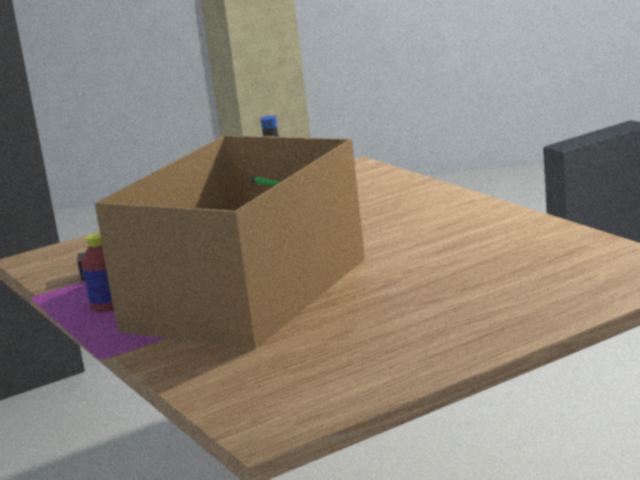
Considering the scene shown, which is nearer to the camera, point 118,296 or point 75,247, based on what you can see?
point 118,296

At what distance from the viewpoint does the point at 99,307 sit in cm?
204.7

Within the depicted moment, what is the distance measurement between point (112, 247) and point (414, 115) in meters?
2.834

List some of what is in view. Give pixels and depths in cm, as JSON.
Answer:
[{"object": "bottle", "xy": [96, 275], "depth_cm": 202.7}]

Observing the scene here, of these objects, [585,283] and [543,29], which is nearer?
[585,283]

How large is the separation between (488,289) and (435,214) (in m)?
0.401

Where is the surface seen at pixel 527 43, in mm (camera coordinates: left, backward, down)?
(-767, -4497, -726)

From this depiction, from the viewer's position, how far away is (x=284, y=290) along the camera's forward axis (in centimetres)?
190.3

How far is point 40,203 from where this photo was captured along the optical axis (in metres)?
3.144

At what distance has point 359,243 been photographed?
212.4 centimetres

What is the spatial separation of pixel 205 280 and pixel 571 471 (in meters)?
1.107

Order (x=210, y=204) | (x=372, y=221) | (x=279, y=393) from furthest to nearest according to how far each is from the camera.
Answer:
(x=372, y=221) → (x=210, y=204) → (x=279, y=393)

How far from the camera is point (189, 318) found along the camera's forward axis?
1.879m

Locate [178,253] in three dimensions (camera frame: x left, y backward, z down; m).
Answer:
(0.214, -1.843, 0.020)

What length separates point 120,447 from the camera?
2.898 metres

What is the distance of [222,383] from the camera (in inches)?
68.54

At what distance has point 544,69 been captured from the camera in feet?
14.854

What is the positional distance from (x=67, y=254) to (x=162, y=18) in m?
2.336
